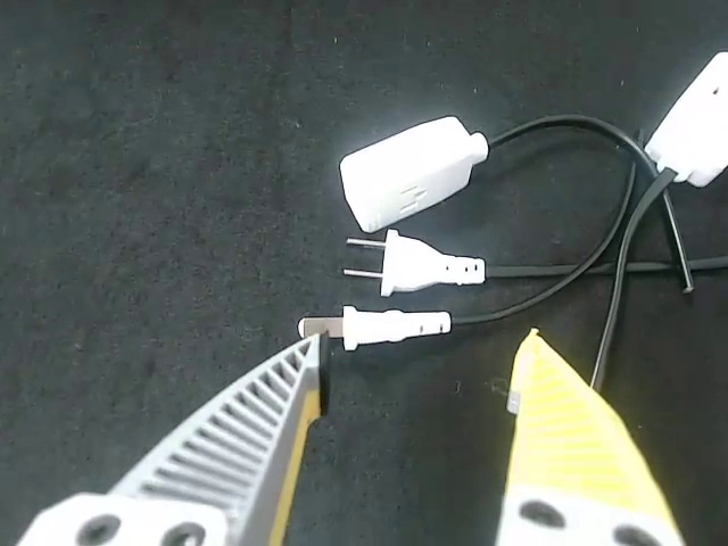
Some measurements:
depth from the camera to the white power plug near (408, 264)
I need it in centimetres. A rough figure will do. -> 19
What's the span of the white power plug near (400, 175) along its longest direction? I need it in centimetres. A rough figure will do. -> 6
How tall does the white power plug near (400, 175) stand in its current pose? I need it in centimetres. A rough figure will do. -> 3
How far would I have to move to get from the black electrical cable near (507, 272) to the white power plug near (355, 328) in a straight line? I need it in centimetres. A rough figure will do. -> 6
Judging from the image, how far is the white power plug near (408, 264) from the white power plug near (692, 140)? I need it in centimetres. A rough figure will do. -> 12
